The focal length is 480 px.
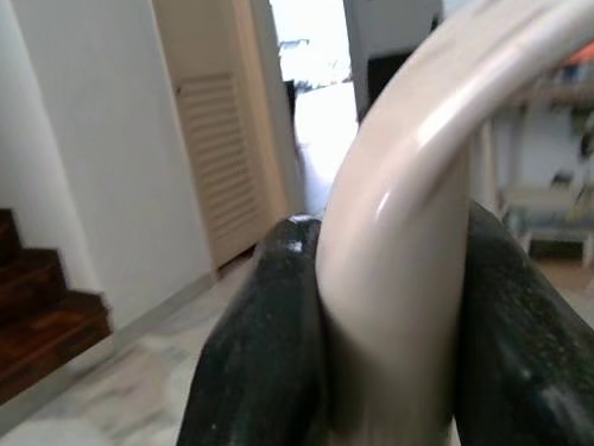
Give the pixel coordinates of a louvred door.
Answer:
[215,148]

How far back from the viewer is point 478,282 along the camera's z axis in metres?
0.064

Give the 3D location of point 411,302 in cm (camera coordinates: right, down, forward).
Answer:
(1.5, 1.0, 6.1)

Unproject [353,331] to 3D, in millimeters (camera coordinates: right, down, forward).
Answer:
(8, 15, 64)

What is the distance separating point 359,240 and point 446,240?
0.036 ft

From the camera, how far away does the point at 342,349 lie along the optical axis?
6.6cm

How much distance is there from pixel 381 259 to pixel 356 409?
0.025 m

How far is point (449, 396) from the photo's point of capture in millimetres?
70

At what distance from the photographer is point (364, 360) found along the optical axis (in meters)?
0.065

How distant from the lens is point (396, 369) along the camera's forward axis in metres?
0.065

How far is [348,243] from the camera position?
0.060 m

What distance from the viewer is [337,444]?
2.92 inches

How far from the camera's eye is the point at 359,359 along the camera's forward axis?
0.066 m
